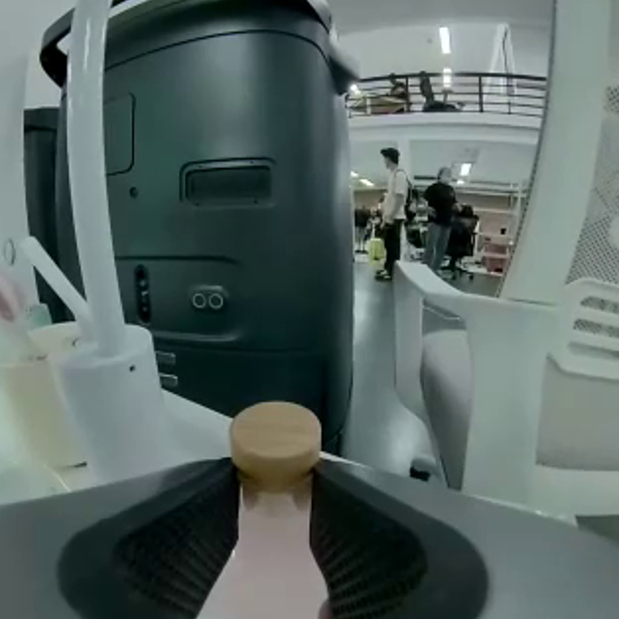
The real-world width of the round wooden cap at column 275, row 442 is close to 1.2 inches.
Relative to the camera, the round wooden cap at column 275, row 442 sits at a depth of 4.0 inches.
